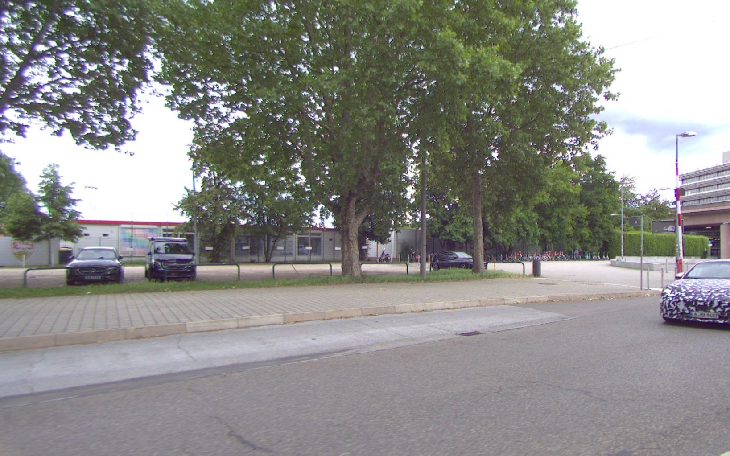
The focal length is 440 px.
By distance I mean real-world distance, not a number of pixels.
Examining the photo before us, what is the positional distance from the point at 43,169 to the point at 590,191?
190 feet

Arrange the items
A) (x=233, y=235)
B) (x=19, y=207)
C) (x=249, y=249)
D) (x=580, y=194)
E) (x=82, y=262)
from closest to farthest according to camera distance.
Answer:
(x=82, y=262), (x=19, y=207), (x=233, y=235), (x=249, y=249), (x=580, y=194)

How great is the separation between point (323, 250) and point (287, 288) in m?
32.0

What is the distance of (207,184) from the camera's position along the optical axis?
38211 millimetres

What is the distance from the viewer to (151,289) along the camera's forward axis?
1454 cm

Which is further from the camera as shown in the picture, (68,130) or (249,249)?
(249,249)

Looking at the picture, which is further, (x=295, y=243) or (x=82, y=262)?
(x=295, y=243)

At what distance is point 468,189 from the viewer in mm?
27680

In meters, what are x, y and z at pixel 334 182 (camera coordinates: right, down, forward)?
(-1.20, -1.76, 17.99)

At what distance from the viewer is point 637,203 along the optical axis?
235 ft

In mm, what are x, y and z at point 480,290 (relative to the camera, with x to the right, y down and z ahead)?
(3746, 1951, 13891)

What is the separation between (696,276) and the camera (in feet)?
31.7

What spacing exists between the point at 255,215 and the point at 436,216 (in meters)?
18.4

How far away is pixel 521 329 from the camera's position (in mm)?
8546

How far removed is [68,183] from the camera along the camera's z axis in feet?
106

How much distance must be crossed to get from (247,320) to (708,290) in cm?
984

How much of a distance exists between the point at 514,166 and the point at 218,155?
15608 mm

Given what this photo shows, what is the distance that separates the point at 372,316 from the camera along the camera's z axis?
10.1 meters

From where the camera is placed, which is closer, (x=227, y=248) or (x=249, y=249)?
(x=227, y=248)

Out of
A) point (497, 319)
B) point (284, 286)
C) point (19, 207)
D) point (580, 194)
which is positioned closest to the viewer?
point (497, 319)

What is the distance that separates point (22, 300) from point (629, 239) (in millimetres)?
70517

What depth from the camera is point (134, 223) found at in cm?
3791

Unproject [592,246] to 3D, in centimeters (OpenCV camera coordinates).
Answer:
(3515, 273, 6583)
